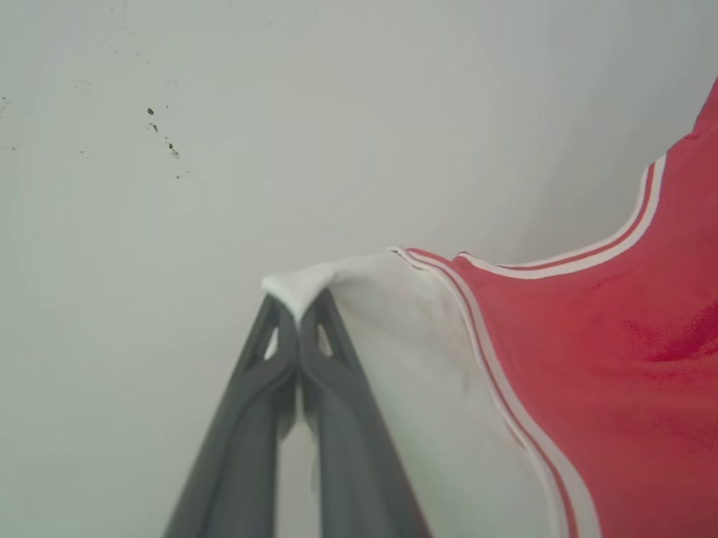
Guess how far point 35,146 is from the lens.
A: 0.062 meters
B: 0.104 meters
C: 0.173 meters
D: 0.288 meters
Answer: D
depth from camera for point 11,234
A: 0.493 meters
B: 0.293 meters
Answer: B
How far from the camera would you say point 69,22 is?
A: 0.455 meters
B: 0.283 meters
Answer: B
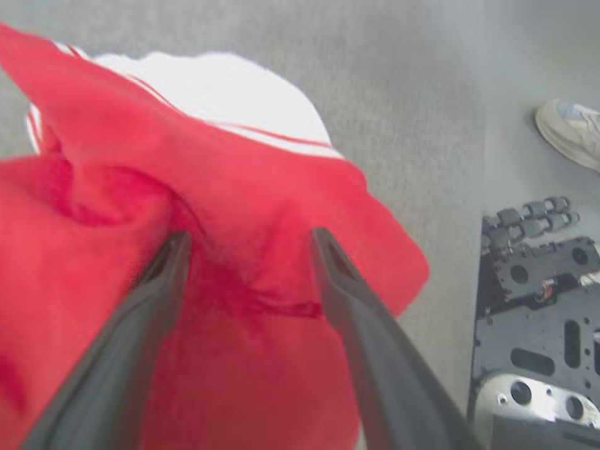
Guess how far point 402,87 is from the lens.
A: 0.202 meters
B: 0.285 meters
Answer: A
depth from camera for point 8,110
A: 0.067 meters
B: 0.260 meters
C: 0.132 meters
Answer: C
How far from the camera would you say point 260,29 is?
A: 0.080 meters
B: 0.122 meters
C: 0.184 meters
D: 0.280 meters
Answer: C
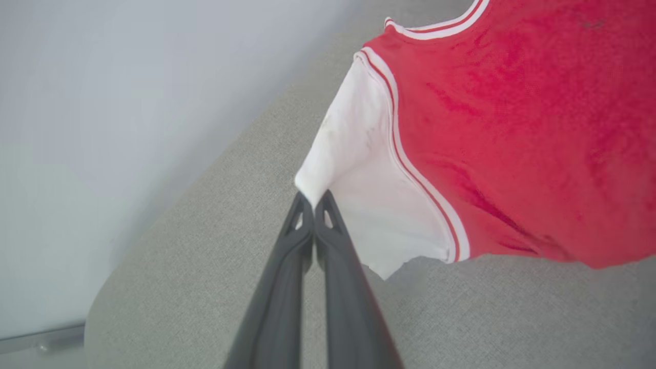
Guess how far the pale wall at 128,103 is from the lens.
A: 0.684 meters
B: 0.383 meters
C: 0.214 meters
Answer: B
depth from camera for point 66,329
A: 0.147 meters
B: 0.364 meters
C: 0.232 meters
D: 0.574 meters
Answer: D
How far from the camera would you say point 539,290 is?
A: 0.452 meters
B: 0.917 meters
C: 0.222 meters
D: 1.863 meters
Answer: C
